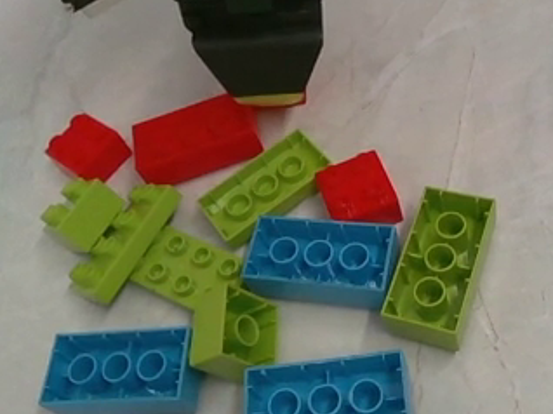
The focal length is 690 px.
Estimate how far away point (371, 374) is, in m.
0.27
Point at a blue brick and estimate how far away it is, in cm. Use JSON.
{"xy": [331, 406], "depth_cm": 26.3}
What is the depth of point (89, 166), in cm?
36.2
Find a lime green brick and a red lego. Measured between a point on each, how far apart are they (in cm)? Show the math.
Lime green brick: at (277, 180), depth ≈ 33.6 cm
Red lego: at (207, 136), depth ≈ 34.9 cm
Offset in the image plane ≈ 4.3 cm
Depth offset = 34.9 - 33.6 = 1.3 cm
Straight-line distance = √(offset in the image plane² + depth offset²) = √(4.3² + 1.3²) = 4.5 cm
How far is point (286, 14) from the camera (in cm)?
30.7
